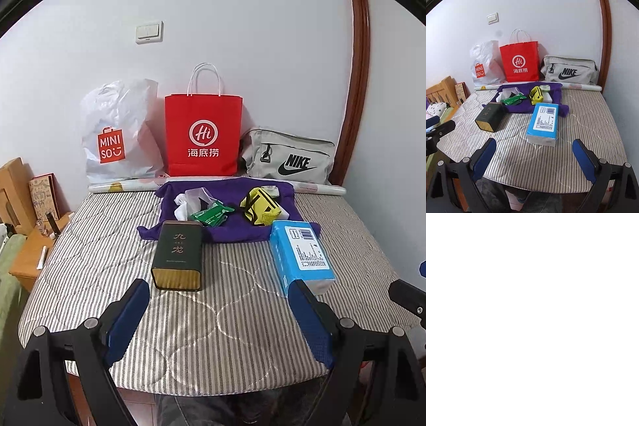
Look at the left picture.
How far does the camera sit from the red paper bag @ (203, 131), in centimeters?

55 centimeters

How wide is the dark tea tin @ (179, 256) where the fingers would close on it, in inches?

3 inches

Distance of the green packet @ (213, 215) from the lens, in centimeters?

46 centimeters

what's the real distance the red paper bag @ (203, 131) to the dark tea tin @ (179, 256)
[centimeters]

41 centimeters

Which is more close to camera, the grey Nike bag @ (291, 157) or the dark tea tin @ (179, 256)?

the dark tea tin

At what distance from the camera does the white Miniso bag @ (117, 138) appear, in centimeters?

47 centimeters

